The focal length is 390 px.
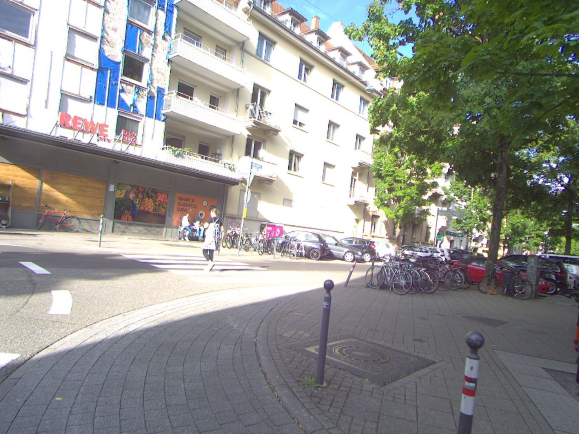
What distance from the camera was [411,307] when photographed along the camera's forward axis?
842 centimetres

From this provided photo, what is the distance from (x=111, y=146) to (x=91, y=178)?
181cm

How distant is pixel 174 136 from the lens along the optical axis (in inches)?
900

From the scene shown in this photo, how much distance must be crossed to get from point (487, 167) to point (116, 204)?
17.0m

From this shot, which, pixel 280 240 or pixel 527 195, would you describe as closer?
pixel 527 195

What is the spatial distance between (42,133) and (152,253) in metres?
6.27

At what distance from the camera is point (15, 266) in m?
8.11

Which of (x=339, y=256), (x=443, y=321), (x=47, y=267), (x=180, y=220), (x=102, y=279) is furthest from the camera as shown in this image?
(x=339, y=256)

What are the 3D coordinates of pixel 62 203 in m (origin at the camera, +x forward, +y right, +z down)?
(17.60, -9.90, -0.54)

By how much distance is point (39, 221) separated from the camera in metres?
16.9

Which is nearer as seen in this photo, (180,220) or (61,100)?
(61,100)

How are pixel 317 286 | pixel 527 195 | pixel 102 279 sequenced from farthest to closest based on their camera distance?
pixel 527 195 > pixel 317 286 > pixel 102 279

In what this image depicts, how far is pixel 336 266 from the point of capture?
61.5ft

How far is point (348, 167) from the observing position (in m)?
33.1

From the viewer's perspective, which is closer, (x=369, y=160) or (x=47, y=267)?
(x=47, y=267)

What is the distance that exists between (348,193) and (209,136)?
547 inches

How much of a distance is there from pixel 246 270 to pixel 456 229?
122 feet

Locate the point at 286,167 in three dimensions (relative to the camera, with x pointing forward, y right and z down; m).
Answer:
(27.60, -0.20, -3.35)

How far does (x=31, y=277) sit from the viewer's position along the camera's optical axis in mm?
7341

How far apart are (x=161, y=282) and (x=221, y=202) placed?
1543cm

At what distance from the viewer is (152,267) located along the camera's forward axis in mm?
10450

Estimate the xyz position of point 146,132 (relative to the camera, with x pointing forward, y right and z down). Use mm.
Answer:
(20202, -7194, -4093)

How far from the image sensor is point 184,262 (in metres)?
12.2
